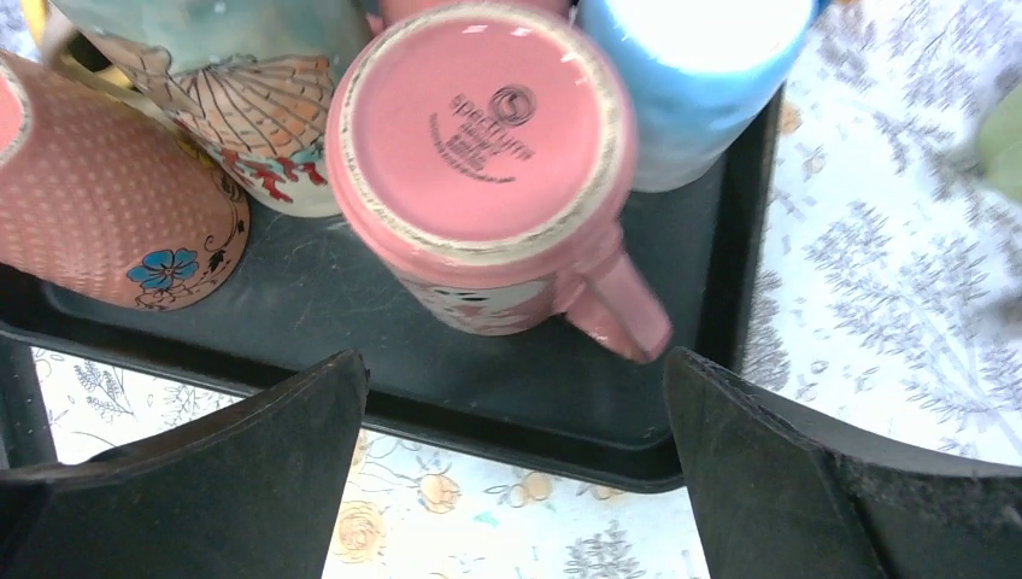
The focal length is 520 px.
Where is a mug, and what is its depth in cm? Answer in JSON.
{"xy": [480, 126], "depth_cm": 14.1}
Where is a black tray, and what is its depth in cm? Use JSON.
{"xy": [527, 398], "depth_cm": 23.9}
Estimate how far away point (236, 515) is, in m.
0.081
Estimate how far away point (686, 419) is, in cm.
12.9
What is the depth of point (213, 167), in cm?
23.0
